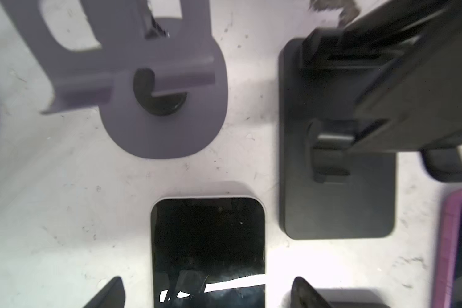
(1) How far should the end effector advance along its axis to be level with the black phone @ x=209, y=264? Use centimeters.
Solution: about 3.3cm
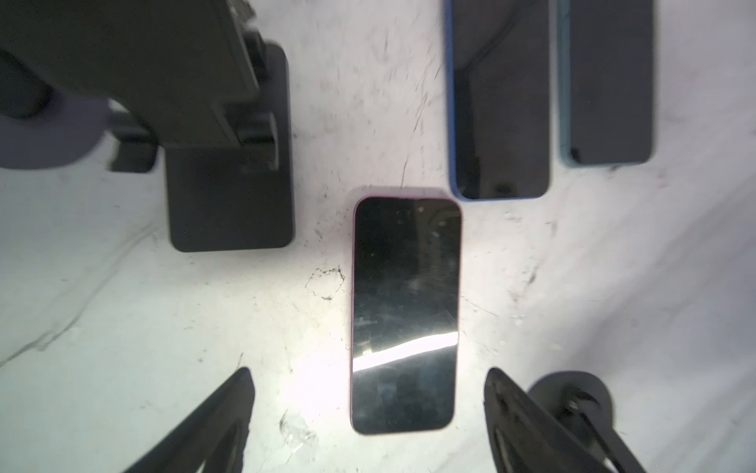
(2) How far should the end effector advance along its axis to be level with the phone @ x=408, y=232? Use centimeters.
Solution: about 9.2cm
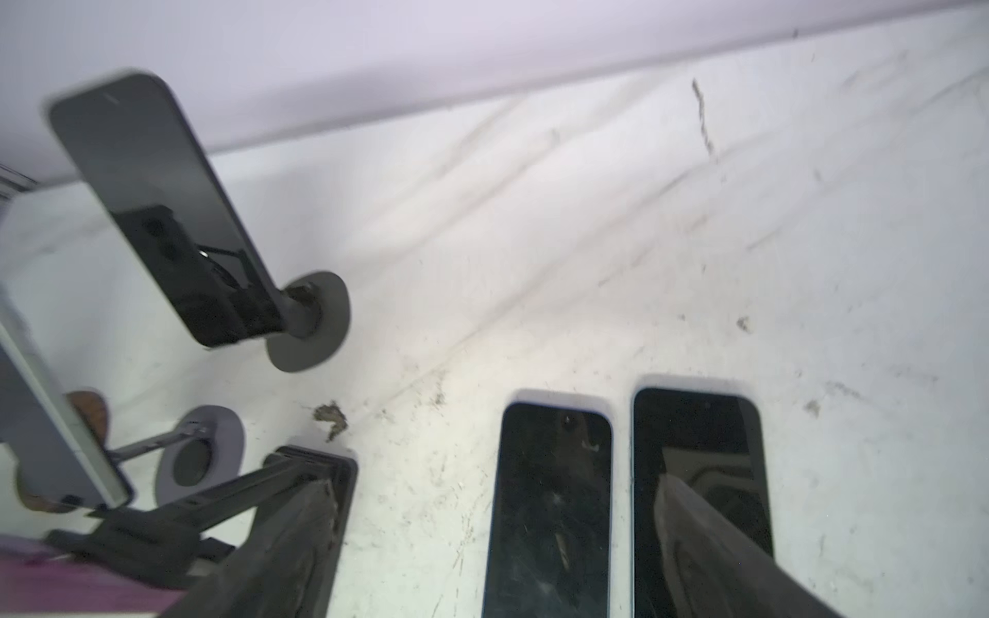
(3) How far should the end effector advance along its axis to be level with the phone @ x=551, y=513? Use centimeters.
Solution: about 7.2cm
